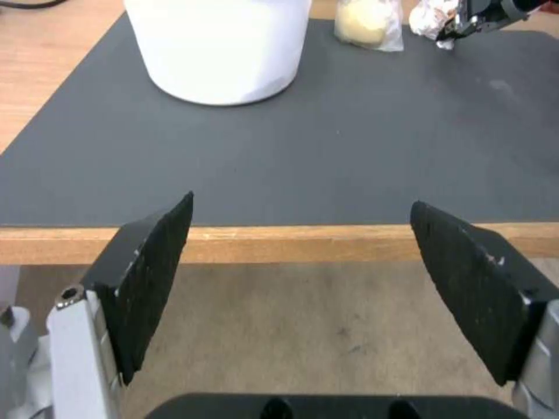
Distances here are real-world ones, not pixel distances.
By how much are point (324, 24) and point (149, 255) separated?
1.597 feet

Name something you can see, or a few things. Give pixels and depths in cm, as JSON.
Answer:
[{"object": "bowl", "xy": [218, 46], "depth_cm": 26.2}]

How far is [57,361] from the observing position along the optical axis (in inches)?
2.54

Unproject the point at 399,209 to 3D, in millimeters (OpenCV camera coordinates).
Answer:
(100, -1, 235)

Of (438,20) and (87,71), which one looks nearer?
(87,71)

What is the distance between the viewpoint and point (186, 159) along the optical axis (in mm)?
255

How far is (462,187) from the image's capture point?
25.7cm

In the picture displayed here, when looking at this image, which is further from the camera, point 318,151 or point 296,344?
point 296,344

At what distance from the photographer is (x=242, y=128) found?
289mm

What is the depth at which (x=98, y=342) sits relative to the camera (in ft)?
0.232

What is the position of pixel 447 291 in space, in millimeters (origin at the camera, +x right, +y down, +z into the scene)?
(62, 22, 103)

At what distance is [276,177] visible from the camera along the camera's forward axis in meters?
0.249

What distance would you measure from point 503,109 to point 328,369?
833 mm

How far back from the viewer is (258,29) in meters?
0.265

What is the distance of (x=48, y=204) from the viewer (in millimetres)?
213

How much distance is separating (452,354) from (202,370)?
3.010 ft

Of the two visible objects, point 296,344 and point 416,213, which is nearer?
point 416,213

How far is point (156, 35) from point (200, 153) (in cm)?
9.7
